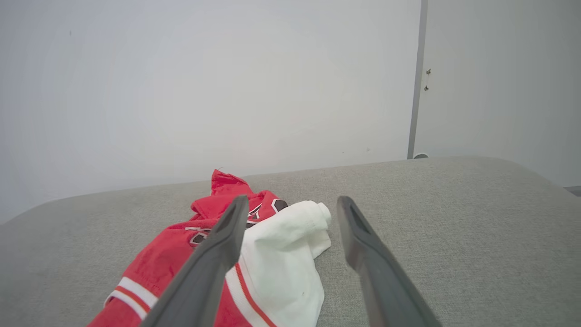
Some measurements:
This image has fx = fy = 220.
> The point at <103, 61> vs the garment at pixel <273, 254>: how much deeper into the scene is the first?
1: 54.2 cm
2: 21.9 cm
3: 34.4 cm
4: 85.2 cm
3
> What distance is there between the garment at pixel <273, 254> and the point at <401, 180>?
1: 24.9 cm
2: 162.6 cm
3: 87.0 cm
4: 46.6 cm
1
> Work out whether the point at <44, 252> or the point at <412, 251> is the more distant one.
1: the point at <412, 251>
2: the point at <44, 252>
2
> Is it more than 20 cm from the camera to the point at <225, 132>?
1: No
2: Yes
2
> Distance from camera to the point at <273, 32>: does it exceed 100 cm?
1: Yes
2: No
2
